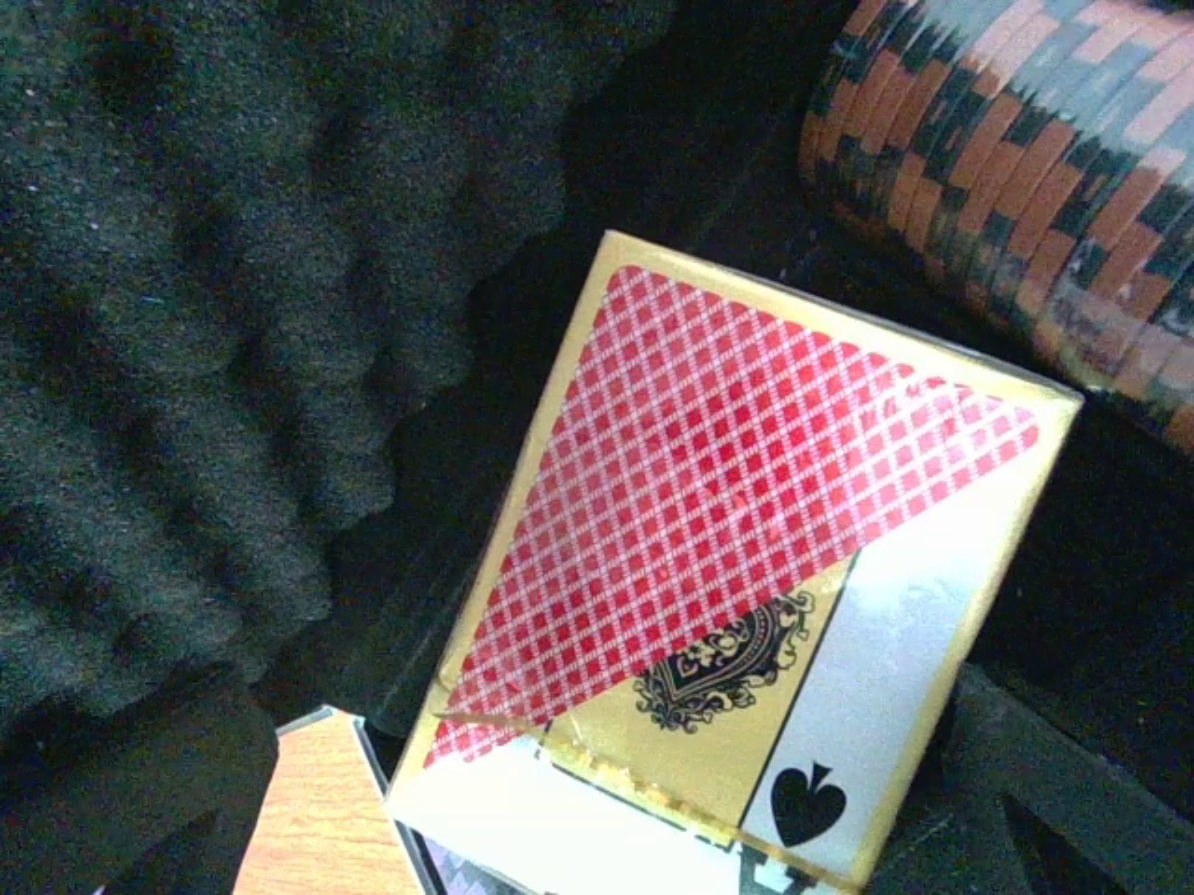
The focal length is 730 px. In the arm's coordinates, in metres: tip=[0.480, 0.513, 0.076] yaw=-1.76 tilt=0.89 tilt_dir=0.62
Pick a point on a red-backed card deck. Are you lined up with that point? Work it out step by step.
Red-backed card deck: at (773, 495)
Going straight down, the gripper lands at: (640, 697)
Offset right in the picture ≈ 0.017 m
Offset up in the picture ≈ 0.027 m
Picture right, in the arm's axes = (cos(yaw), sin(yaw)) = (cos(-1.76), sin(-1.76)) = (-0.188, -0.982)
Picture up, in the arm's axes = (-sin(yaw), cos(yaw)) = (0.982, -0.188)
Move = offset right × picture right + offset up × picture up = 0.017 × (-0.188, -0.982) + 0.027 × (0.982, -0.188) = (0.023, -0.022) m
New position = tip + move = (0.480, 0.513) + (0.023, -0.022) = (0.503, 0.491) m
Distance to move = √(0.023² + (-0.022)²) = 0.032 m
Lined up (within 0.02 m)? 0.032 ≥ 0.02, so no
